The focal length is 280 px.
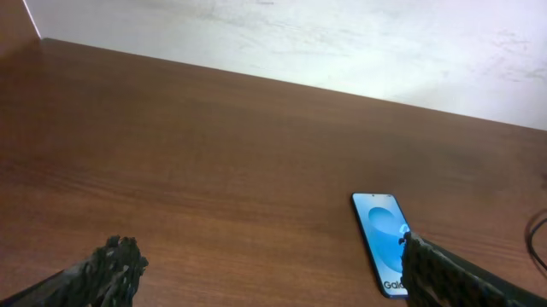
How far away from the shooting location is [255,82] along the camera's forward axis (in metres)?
0.66

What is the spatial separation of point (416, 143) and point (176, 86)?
1.715 ft

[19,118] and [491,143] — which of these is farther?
[491,143]

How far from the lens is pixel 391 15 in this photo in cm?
57.2

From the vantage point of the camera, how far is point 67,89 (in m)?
0.52

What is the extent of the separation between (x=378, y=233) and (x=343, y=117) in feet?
0.96

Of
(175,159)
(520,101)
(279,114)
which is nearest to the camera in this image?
(175,159)

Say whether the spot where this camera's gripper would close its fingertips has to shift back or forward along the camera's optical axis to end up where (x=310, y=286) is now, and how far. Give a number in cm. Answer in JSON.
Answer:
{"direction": "forward", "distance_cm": 23.1}

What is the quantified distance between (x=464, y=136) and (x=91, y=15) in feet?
2.90

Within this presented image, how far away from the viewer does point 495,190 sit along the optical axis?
0.52 m

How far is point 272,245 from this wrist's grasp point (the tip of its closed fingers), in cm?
27.5

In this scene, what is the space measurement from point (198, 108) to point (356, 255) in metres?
0.38

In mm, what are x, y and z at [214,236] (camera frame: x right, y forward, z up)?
(-76, 352, -105)

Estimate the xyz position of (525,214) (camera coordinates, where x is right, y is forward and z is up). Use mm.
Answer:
(441, 482, -106)

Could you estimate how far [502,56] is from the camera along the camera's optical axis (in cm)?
61.5

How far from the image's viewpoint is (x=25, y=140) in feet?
1.36

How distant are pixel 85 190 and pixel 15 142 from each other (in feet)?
0.50

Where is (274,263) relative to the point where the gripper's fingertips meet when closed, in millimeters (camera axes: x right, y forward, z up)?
(2, 245, -100)

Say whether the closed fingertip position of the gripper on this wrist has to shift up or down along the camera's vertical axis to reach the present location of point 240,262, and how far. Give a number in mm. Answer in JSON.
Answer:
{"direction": "down", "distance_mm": 97}

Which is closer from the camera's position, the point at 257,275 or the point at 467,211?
the point at 257,275

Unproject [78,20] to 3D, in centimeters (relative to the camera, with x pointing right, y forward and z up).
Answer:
(-43.7, 61.2, 30.0)

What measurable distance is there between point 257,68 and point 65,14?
0.44 metres

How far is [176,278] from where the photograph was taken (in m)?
0.31

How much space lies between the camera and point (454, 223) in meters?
0.44

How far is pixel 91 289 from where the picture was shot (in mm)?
71

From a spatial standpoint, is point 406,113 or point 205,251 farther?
point 406,113

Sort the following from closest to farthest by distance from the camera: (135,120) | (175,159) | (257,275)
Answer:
(257,275) < (175,159) < (135,120)
